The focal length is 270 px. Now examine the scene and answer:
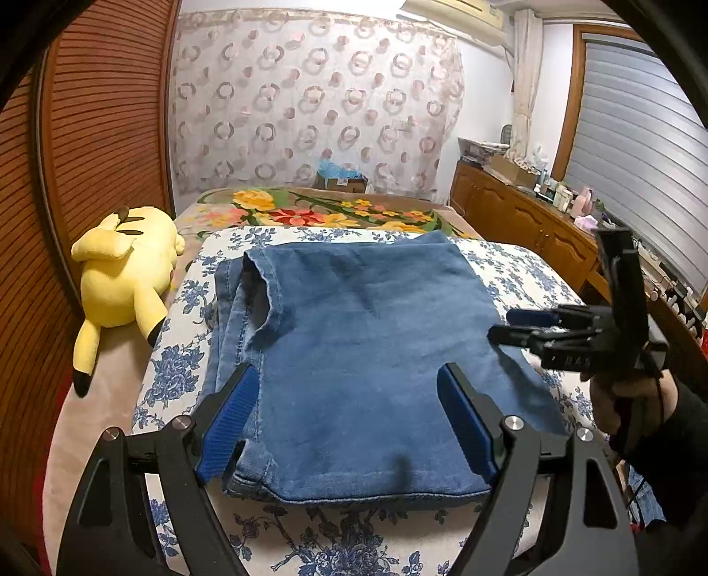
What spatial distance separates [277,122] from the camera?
1.65m

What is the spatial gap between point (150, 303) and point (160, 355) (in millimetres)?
267

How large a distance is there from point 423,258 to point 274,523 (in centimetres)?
26.0

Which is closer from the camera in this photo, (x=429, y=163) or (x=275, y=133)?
(x=275, y=133)

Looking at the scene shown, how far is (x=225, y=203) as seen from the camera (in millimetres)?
1124

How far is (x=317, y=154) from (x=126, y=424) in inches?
79.43

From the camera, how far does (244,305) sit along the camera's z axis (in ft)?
0.70

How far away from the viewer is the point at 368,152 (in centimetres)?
190.8

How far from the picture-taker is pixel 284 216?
112.3 centimetres

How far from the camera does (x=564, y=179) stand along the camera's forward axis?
4.577 ft

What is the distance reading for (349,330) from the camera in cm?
21.8

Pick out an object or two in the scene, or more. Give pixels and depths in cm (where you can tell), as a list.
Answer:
- yellow plush toy (122, 275): 39.7 cm
- wooden sideboard (531, 222): 136.3 cm
- floral blanket (319, 215): 117.8 cm
- brown slatted wardrobe doors (106, 129)
- blue-flowered bed cover (336, 541)

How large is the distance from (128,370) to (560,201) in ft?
7.26

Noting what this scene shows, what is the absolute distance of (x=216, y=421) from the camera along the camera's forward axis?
2.87 inches

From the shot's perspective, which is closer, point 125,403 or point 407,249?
point 407,249

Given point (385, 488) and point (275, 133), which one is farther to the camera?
point (275, 133)

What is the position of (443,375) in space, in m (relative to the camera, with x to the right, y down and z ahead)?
(0.041, 0.032, 0.107)

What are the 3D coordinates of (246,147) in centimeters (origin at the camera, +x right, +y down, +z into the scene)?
(-73.5, -111.0, 171.3)
